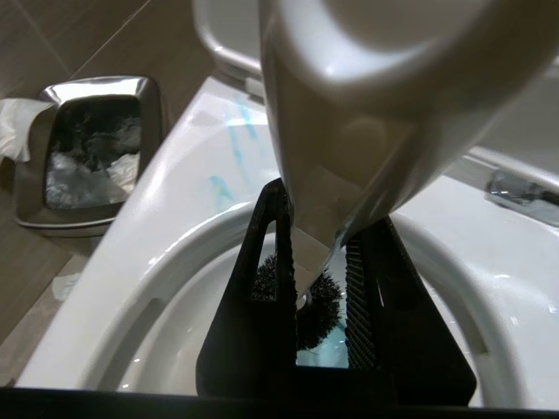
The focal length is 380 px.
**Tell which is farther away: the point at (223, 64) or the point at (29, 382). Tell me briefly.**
Farther: the point at (223, 64)

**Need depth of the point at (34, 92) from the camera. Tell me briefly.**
Maybe 509 millimetres.

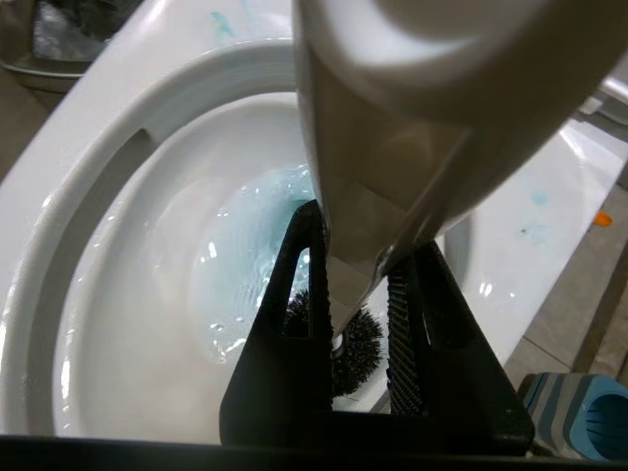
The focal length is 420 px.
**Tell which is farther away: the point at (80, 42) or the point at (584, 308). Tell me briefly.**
Farther: the point at (584, 308)

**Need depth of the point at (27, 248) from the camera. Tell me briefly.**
Maybe 283 millimetres.

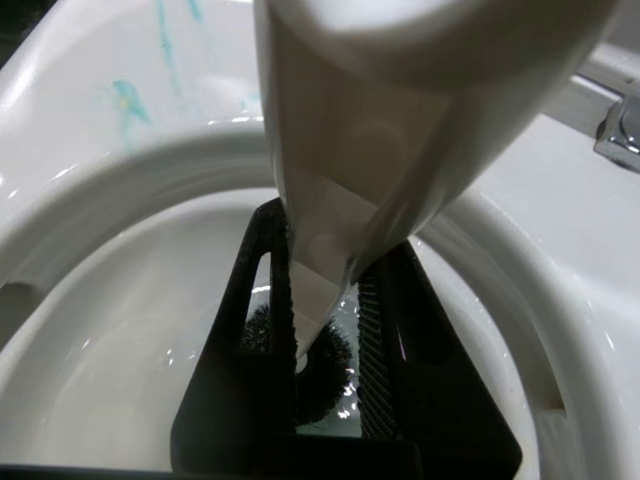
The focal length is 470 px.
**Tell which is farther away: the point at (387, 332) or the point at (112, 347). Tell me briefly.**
Farther: the point at (112, 347)

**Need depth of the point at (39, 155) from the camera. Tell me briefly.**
Maybe 197 millimetres.

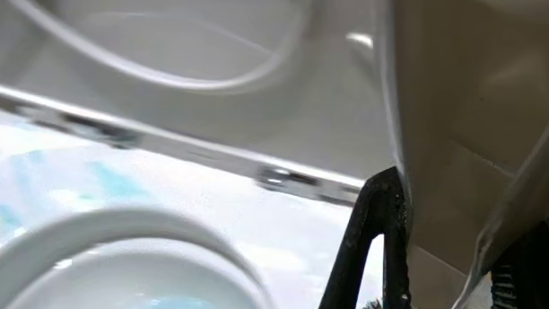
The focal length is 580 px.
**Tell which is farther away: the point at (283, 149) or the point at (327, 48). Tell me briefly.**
Farther: the point at (283, 149)

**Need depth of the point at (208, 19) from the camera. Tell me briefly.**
Maybe 423 millimetres.

